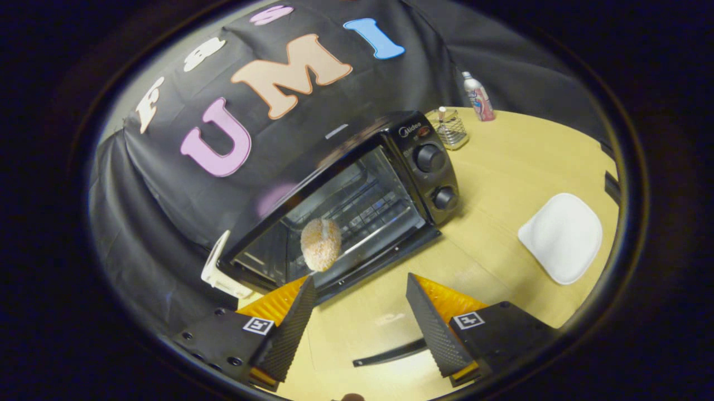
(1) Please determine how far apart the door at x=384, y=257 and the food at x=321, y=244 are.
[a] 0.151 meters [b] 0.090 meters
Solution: [b]
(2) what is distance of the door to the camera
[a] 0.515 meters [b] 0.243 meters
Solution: [b]
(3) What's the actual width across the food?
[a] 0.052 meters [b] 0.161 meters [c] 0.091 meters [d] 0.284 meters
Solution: [a]
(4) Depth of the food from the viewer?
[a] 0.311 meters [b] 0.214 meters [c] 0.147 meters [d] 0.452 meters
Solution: [b]
